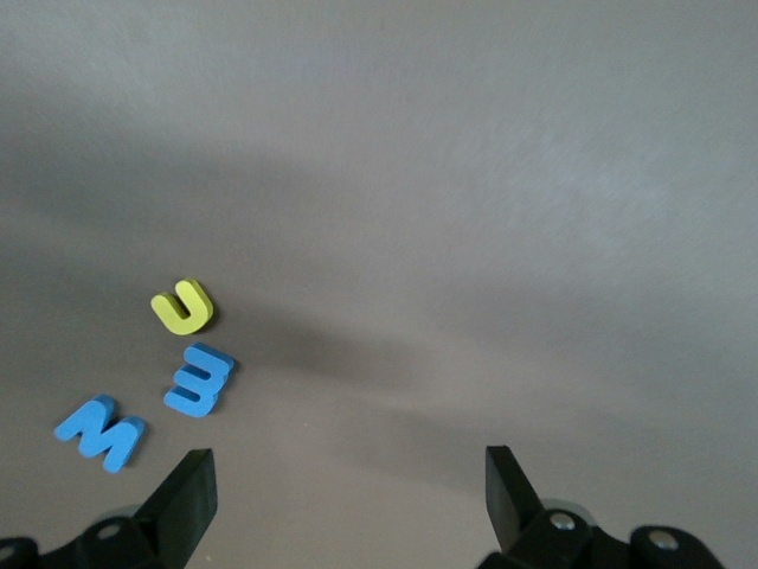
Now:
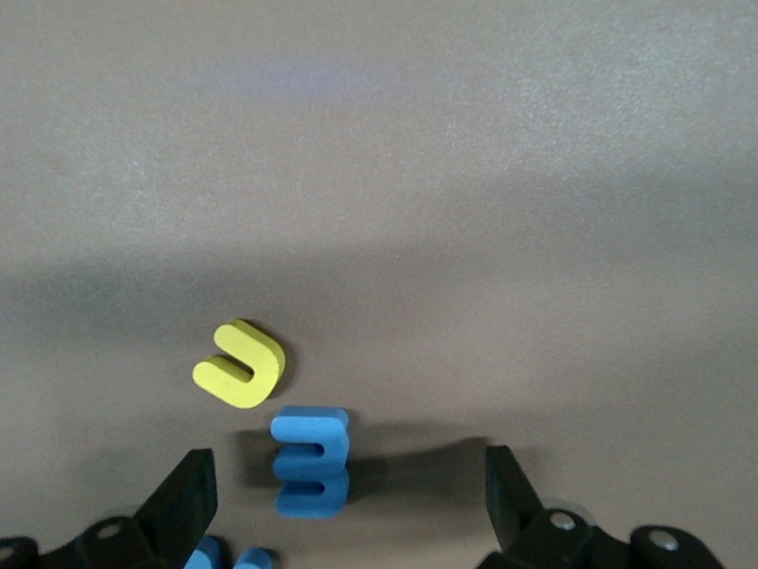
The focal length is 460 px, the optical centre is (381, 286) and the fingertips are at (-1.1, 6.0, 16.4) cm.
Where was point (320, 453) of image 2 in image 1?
[207, 378]
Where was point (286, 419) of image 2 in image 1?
[195, 350]
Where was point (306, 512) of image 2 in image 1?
[181, 408]
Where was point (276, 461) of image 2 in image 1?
[177, 372]
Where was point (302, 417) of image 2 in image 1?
[206, 353]
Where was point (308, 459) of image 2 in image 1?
[198, 378]
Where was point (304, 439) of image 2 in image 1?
[201, 366]
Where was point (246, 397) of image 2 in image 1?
[178, 327]
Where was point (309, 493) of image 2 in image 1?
[189, 398]
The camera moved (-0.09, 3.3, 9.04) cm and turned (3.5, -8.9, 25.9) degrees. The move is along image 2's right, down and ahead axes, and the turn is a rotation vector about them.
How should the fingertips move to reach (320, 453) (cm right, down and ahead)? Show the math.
Same point in image 1: (207, 378)
Lens distortion: small
With the camera's turn undone = (207, 378) rotated by (-3.5, 8.9, -25.9) degrees = (342, 453)
Disparity in x = 342 - 320 = 22 px
Pixels from centre = 342 - 381 = -39 px
Depth = (focal length × move right - pixels from centre × move ahead) / disparity = (460 × (-0.09) - (-39) × 9.04) / 22 = (-41.4 - (-352.56)) / 22 = 311.16 / 22 = 14.1 cm
Right of the camera = (x - centre x) × depth / focal length = (320 - 381) × 14.1 / 460 = -1.9 cm
Down from the camera = (y - centre y) × depth / focal length = (453 - 286) × 14.1 / 460 = 5.1 cm
From the fingertips = (right, down, depth) - fingertips = (-1.9, 5.1, 14.1) - (-1.1, 6.0, 16.4) = (-0.8, -0.9, -2.3) cm
Between the fingers? maybe
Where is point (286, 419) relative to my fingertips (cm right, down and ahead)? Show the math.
Same point in image 1: (195, 350)
Lens distortion: small
With the camera's turn undone = (195, 350) rotated by (-3.5, 8.9, -25.9) degrees = (320, 432)
Disparity in x = 320 - 286 = 34 px
Pixels from centre = 320 - 381 = -61 px
Depth = (focal length × move right - pixels from centre × move ahead) / disparity = (460 × (-0.09) - (-61) × 9.04) / 34 = (-41.4 - (-551.44)) / 34 = 510.04 / 34 = 15.0 cm
Right of the camera = (x - centre x) × depth / focal length = (286 - 381) × 15.0 / 460 = -3.1 cm
Down from the camera = (y - centre y) × depth / focal length = (419 - 286) × 15.0 / 460 = 4.3 cm
From the fingertips = (right, down, depth) - fingertips = (-3.1, 4.3, 15.0) - (-1.1, 6.0, 16.4) = (-2.0, -1.7, -1.4) cm
Between the fingers? no
